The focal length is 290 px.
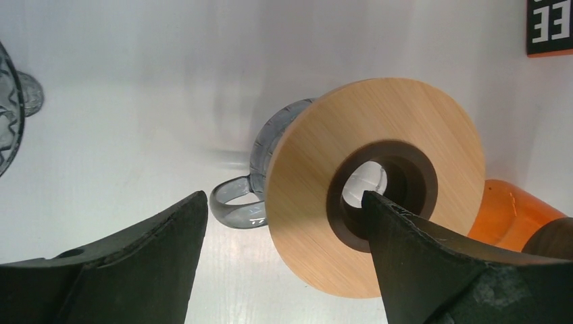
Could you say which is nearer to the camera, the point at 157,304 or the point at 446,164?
the point at 157,304

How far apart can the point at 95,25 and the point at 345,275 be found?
0.767 feet

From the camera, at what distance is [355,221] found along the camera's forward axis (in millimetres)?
158

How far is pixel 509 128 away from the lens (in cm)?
27.9

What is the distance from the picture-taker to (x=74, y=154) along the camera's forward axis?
21.9cm

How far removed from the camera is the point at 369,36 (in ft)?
0.775

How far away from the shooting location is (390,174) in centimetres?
16.3

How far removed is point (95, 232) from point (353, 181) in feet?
0.728

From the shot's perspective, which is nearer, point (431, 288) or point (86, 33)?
point (431, 288)

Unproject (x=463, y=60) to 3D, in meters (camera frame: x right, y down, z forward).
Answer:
(0.156, -0.091, 0.255)

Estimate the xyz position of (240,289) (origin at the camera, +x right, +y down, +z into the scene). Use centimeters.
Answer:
(-4.4, 11.8, 27.0)

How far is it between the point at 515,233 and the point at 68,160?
37.8 cm

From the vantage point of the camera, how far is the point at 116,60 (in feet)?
0.686

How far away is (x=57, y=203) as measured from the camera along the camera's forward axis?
22.4cm

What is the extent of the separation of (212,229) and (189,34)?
15.8cm

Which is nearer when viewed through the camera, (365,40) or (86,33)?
(86,33)

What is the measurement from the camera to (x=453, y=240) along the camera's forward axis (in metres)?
0.083
